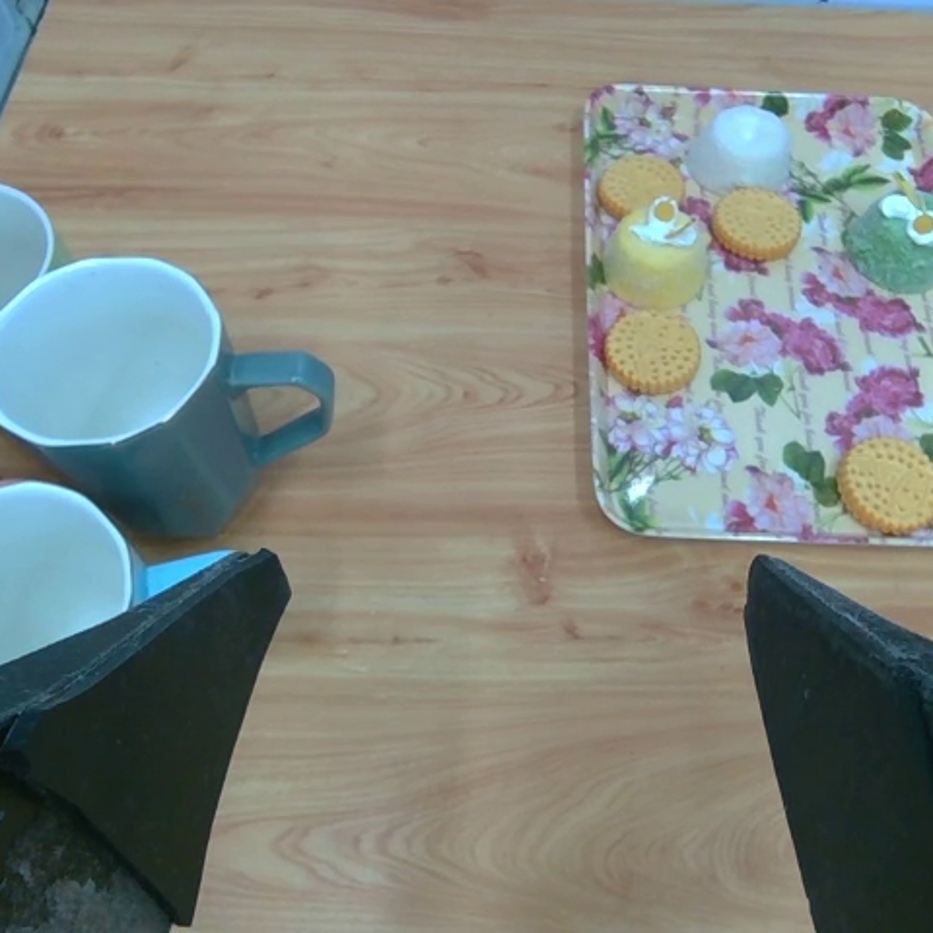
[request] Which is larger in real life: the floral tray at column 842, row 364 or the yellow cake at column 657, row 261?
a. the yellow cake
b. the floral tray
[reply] b
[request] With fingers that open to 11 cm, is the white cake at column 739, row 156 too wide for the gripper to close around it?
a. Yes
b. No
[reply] b
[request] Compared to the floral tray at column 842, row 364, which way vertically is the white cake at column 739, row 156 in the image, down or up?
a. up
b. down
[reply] a
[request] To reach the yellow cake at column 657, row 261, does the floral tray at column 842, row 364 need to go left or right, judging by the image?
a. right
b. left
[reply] b
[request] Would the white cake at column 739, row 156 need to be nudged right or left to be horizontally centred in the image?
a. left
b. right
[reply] a
